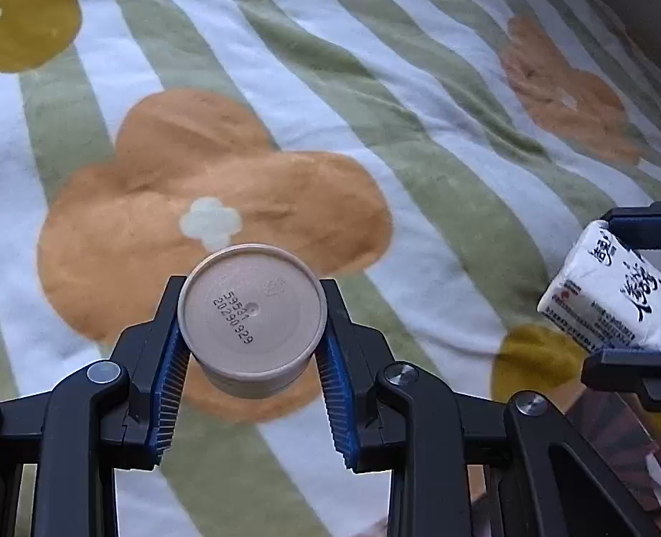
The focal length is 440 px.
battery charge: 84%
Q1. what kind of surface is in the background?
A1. it's a soft fabric, like a bedspread, with stripes and big flowers on it.

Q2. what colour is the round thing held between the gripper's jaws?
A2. pale pinkish beige

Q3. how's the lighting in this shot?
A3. it's a bit dim and soft, but things are still easy to make out.

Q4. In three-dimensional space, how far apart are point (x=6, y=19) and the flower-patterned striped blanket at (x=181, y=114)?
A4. about 28 cm

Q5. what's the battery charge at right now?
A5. the battery charge is at 84%.

